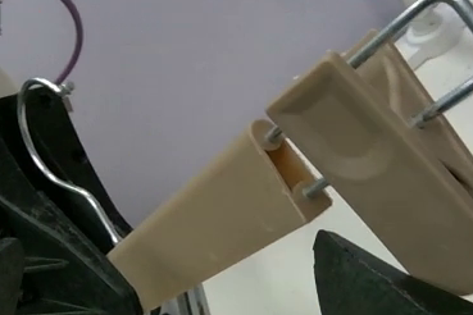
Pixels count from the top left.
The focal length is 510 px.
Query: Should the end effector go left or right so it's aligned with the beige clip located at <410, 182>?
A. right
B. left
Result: A
